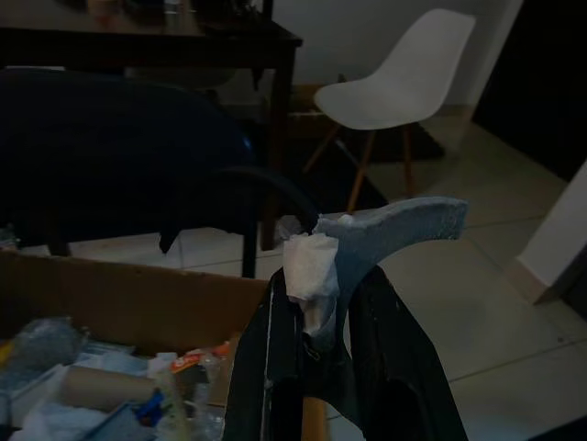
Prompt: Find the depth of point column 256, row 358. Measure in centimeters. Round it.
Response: 7cm

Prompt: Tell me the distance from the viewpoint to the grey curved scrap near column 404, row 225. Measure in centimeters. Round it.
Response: 9cm

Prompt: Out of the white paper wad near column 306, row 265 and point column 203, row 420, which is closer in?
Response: the white paper wad near column 306, row 265

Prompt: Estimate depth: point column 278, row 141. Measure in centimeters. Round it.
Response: 108cm

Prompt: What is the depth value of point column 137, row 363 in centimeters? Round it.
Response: 49cm

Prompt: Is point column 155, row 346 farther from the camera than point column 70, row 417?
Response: yes

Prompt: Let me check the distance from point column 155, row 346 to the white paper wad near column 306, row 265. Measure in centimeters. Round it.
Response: 51cm

